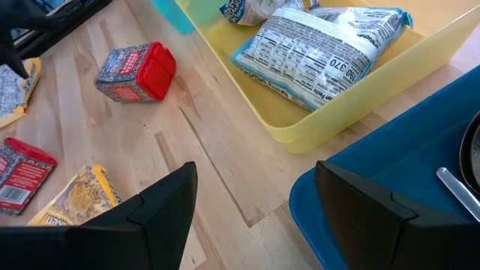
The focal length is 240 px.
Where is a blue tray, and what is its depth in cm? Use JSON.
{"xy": [397, 157], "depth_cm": 17.8}
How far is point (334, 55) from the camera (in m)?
0.192
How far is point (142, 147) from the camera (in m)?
0.290
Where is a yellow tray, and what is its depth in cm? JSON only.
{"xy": [422, 51], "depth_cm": 16.3}
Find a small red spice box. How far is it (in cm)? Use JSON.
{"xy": [136, 75], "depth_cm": 28.2}
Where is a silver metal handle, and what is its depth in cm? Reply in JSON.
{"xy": [457, 187], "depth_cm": 15.9}
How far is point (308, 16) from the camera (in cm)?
21.3
